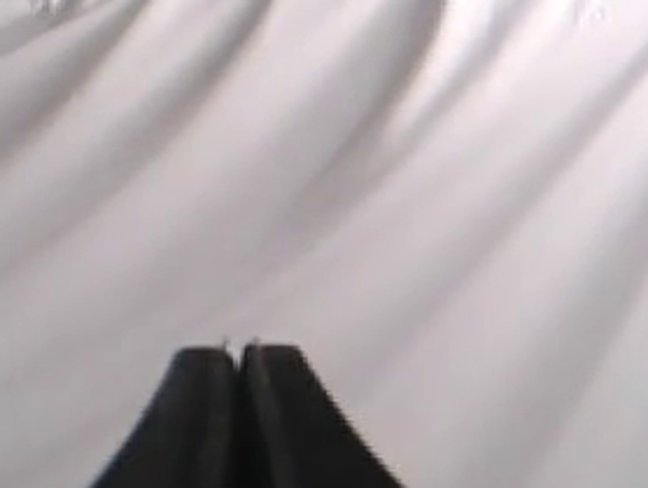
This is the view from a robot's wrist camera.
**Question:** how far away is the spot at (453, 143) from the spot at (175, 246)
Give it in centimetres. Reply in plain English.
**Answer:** About 25.1cm apart.

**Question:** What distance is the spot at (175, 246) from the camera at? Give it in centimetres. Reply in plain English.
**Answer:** It's roughly 93.6cm from the lens.

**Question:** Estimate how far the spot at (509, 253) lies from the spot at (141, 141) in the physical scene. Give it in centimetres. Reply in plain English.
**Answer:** About 32.2cm, straight-line.

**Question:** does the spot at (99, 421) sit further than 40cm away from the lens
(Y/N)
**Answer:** Y.

